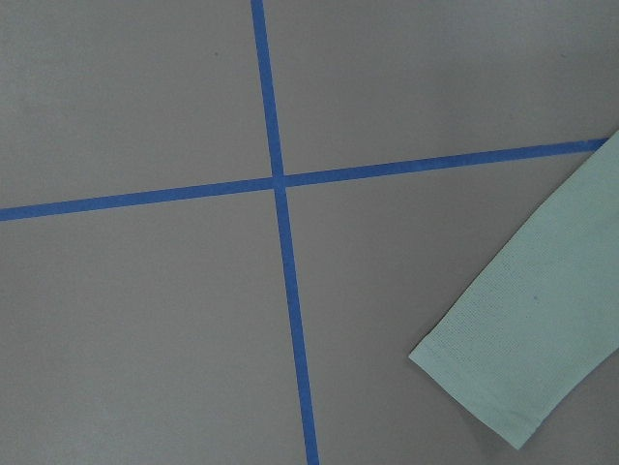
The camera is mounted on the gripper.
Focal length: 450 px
<question>I want to know how far the surface at (x=61, y=187) is from the camera. Use m.</question>
<answer>0.376 metres</answer>
<question>How far off is the surface at (x=26, y=52) from whoever took this picture? Use m.</question>
<answer>0.375 metres</answer>
<question>how about the surface at (x=567, y=130), is it farther than 0.83 metres from the camera
Yes or no?</question>
<answer>no</answer>
<question>How far back from the lens is the surface at (x=11, y=210)? Use m.</question>
<answer>0.375 metres</answer>
<question>I'd like to know the distance between the surface at (x=26, y=52) and the surface at (x=340, y=402). Use m.</question>
<answer>0.396 metres</answer>
